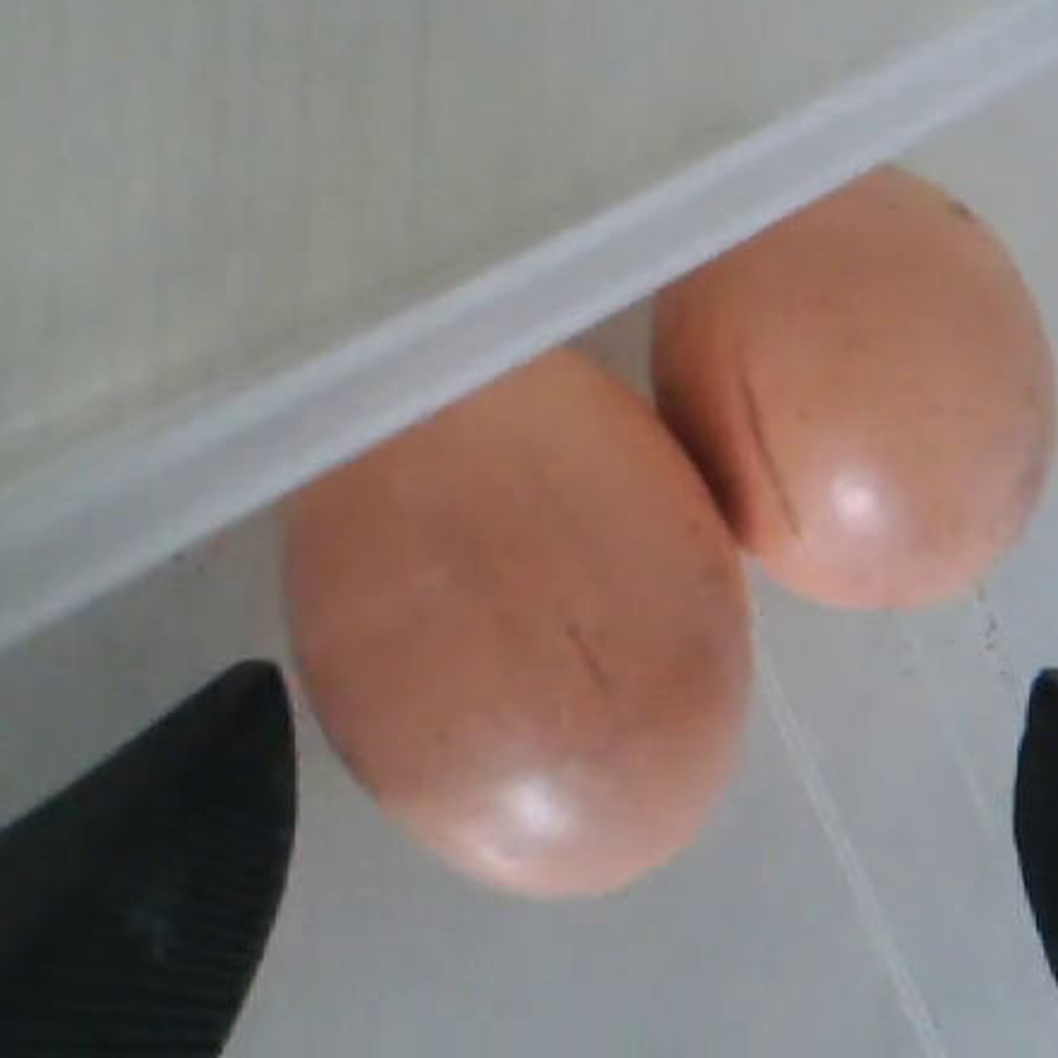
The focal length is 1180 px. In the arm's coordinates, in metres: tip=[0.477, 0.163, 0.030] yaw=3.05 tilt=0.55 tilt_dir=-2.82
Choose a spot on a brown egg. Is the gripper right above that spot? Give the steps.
Brown egg: at (519, 603)
Going straight down, the gripper lands at: (676, 745)
Gap right in the image ≈ -0.020 m
Gap up in the image ≈ 0.020 m
Image right, in the arm's axes = (cos(yaw), sin(yaw)) = (cos(3.05), sin(3.05)) = (-0.996, 0.091)
Image up, in the arm's axes = (-sin(yaw), cos(yaw)) = (-0.091, -0.996)
Move = gap right * image right + gap up * image up = -0.020 * (-0.996, 0.091) + 0.020 * (-0.091, -0.996) = (0.018, -0.022) m
New position = tip + move = (0.477, 0.163) + (0.018, -0.022) = (0.495, 0.141) m
Distance to move = sqrt(0.018^2 + (-0.022)^2) = 0.028 m
Lined up (within 0.02 m)? 0.028 >= 0.02, so no
